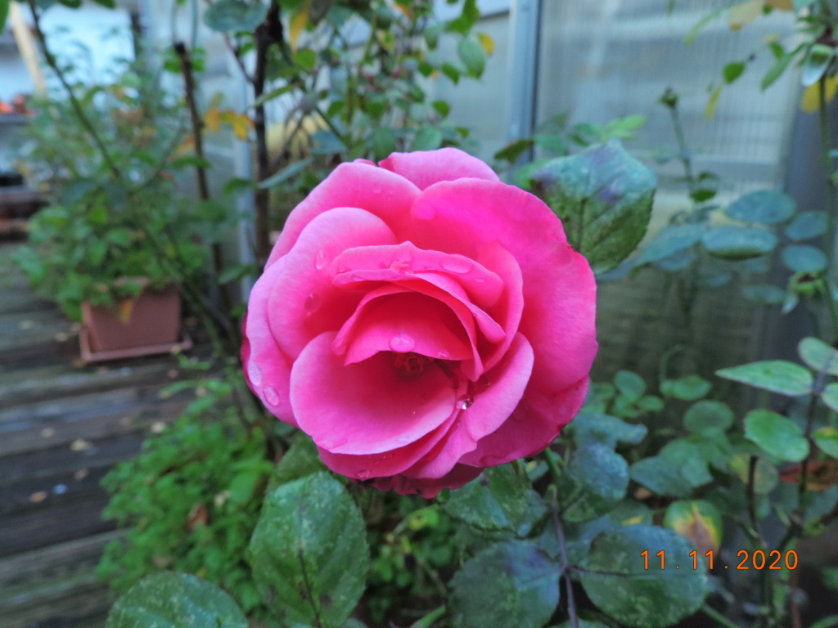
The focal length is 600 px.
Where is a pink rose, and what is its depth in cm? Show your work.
Location: (421, 321)
Opposite edges: (247, 316), (594, 329)
Apparent size = √((594 - 247)² + (329 - 316)²) = 347 px
Physical size ≈ 10.2 cm
Depth = focal length × physical size / apparent size = 600 × 10.2 / 347 = 17.6 cm
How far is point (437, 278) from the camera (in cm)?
17.1
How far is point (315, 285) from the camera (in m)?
0.181
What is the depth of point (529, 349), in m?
0.170
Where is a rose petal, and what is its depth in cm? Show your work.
Location: (536, 263)
Opposite edges: (451, 182), (595, 355)
Apparent size = √((595 - 451)² + (355 - 182)²) = 225 px
Physical size ≈ 6.5 cm
Depth = focal length × physical size / apparent size = 600 × 6.5 / 225 = 17.3 cm
